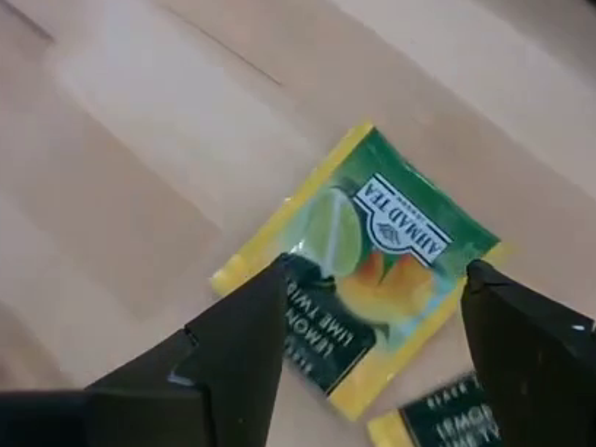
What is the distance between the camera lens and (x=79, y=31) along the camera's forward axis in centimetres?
18.3

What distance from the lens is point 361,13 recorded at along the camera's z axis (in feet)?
0.537

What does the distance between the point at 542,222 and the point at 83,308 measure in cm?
16.1

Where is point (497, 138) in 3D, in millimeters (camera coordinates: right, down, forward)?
(67, -29, 152)

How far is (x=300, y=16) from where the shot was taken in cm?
16.7

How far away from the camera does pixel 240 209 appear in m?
0.167

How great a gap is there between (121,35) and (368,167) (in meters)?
0.105

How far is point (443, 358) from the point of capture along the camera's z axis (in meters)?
0.151

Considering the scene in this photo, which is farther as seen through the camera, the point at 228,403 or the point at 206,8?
the point at 206,8

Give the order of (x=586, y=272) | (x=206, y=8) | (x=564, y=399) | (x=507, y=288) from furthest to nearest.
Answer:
(x=206, y=8), (x=586, y=272), (x=507, y=288), (x=564, y=399)

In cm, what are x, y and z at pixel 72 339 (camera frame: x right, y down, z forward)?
(-7.9, 4.1, 17.6)

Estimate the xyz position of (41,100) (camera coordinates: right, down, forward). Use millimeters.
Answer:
(-96, -46, 184)

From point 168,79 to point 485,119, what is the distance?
11.3 centimetres

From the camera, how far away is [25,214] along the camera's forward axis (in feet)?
0.597

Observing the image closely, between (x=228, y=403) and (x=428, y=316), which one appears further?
(x=428, y=316)

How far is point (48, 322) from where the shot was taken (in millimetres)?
178

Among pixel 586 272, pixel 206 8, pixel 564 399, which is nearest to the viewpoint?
pixel 564 399

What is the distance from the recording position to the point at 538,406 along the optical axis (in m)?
0.072

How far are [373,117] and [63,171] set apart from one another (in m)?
0.115

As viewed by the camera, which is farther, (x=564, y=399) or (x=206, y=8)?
(x=206, y=8)

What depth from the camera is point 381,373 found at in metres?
0.153

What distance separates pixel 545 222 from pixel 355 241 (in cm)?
6.2

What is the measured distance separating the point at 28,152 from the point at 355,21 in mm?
130
